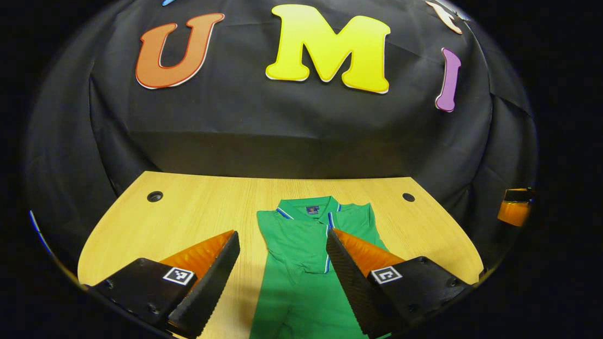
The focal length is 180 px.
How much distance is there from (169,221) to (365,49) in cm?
71.1

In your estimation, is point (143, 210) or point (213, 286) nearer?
point (213, 286)

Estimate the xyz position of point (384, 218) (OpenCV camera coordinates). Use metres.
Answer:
(0.225, 0.151, 0.415)

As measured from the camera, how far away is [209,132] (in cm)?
40.8

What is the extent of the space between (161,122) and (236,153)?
25.8 cm

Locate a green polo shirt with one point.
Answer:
(302,270)

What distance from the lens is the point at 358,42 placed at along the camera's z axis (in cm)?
33.6

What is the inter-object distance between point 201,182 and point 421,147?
0.77m

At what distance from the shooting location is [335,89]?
0.40m

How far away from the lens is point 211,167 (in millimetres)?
471

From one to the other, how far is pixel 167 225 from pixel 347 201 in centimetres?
47.5

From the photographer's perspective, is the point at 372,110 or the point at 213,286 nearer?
the point at 213,286

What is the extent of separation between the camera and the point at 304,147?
47.5cm

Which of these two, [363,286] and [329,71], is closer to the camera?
[363,286]

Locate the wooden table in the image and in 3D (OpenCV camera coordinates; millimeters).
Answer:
(193, 215), at (-255, 129, 349)

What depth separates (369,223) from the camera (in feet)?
1.32

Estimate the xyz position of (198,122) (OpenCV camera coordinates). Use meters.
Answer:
(-0.271, -0.140, 0.391)

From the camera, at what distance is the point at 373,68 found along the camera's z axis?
0.38m

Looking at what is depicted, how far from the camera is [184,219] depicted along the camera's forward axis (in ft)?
1.07
